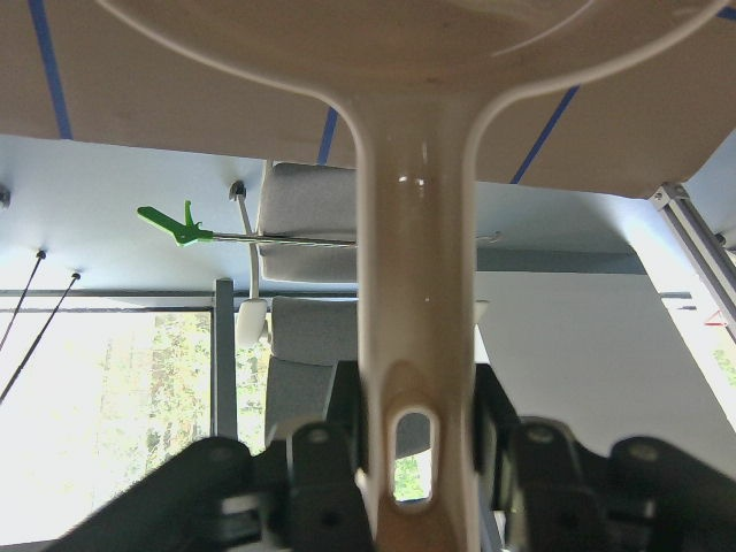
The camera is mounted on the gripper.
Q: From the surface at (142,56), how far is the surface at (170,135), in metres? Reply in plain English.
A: From the surface at (142,56) to the surface at (170,135) it is 0.09 m.
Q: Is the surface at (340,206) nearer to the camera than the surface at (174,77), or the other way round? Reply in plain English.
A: Comparing the surface at (174,77) with the surface at (340,206), the nearer to the camera is the surface at (174,77).
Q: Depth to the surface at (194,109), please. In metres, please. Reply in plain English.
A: The distance from the camera to the surface at (194,109) is 0.50 m.
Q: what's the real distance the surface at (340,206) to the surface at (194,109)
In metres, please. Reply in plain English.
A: As the crow flies, the surface at (340,206) to the surface at (194,109) is 0.73 m.
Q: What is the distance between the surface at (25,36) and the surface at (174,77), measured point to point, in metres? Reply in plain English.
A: distance from the surface at (25,36) to the surface at (174,77) is roughly 0.11 m
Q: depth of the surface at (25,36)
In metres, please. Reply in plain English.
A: The picture puts the surface at (25,36) at a depth of 0.41 m.
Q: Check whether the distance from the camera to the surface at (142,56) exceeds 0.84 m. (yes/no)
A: no
